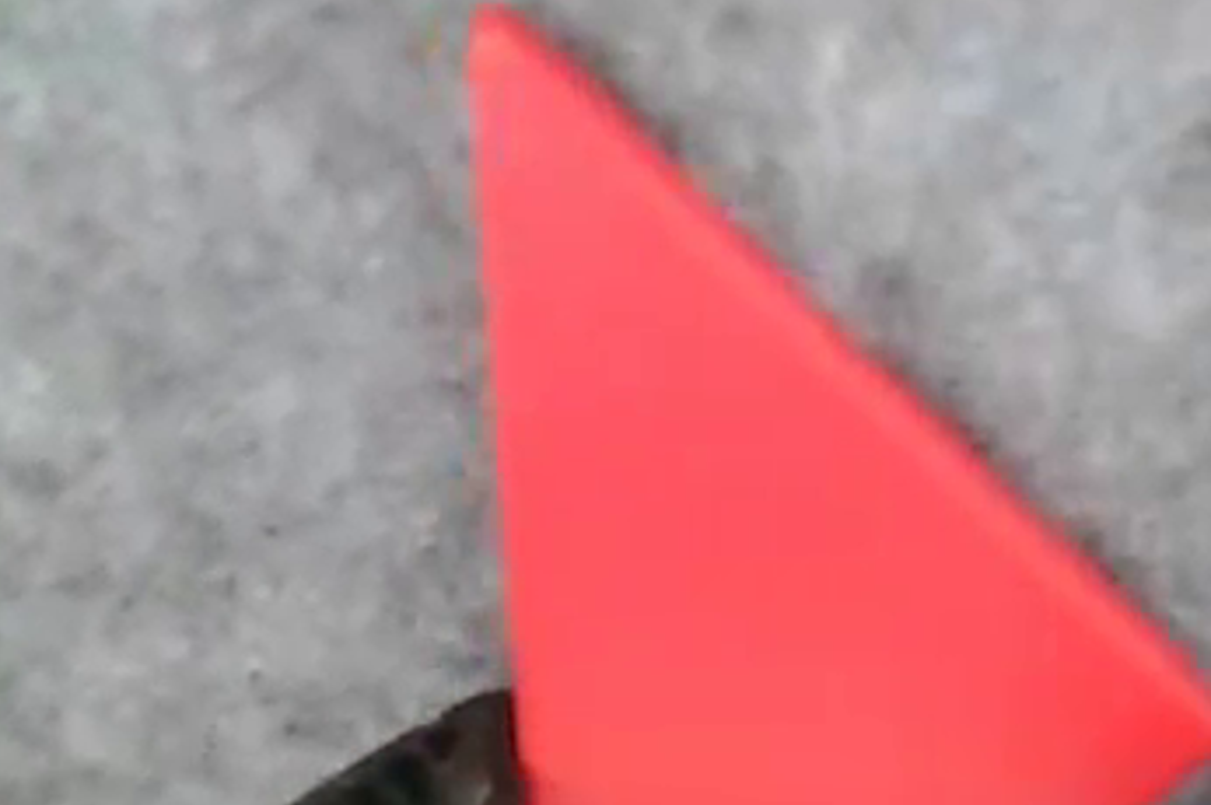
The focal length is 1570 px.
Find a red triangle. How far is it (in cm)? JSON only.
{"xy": [838, 701], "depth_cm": 10.6}
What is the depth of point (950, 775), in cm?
10.8
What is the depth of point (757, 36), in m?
0.096
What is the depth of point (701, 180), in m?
0.100
